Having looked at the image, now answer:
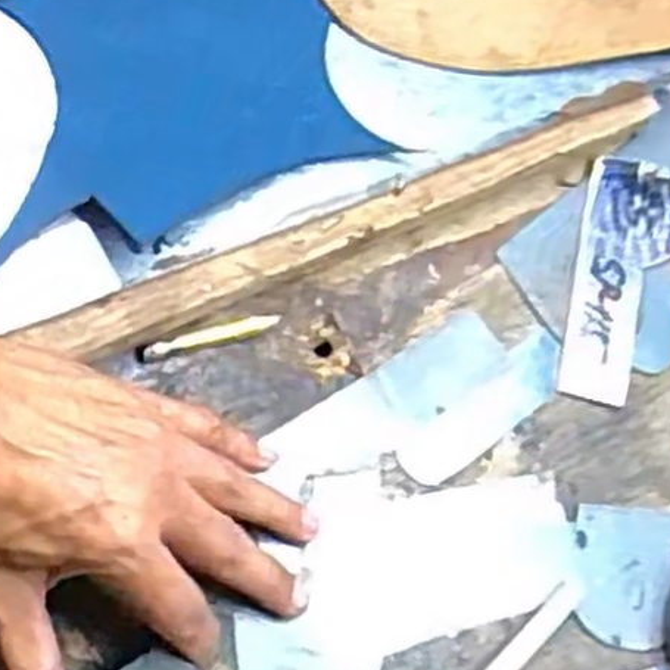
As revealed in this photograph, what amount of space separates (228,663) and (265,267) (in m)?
0.16

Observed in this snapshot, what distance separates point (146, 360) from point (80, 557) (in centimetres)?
10.8

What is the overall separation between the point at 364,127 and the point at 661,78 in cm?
15.3

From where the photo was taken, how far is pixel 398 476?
1.423ft

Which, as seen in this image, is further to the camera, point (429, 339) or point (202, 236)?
point (429, 339)

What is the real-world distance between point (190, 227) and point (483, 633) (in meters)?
0.20

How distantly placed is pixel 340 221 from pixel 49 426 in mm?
161

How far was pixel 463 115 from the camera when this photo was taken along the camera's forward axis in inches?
18.67

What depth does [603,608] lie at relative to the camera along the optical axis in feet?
1.44

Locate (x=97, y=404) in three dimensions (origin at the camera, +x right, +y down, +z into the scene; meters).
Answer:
(-0.081, 0.024, 0.347)

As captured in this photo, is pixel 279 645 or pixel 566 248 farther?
pixel 566 248

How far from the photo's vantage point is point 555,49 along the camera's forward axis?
0.49 m

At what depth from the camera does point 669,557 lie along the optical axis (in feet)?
1.50

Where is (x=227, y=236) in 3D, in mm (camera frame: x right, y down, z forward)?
(-44, -40, 415)

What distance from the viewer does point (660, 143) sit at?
52.1 cm

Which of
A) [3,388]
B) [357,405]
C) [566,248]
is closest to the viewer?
[3,388]

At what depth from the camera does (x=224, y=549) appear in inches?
14.36

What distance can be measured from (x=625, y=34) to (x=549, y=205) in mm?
86

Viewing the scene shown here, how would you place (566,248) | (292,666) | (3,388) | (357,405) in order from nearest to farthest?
(3,388) < (292,666) < (357,405) < (566,248)

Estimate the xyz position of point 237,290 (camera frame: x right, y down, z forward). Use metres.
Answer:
(-0.040, -0.018, 0.419)

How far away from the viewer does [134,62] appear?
0.43 m

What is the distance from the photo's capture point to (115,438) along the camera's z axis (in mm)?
340
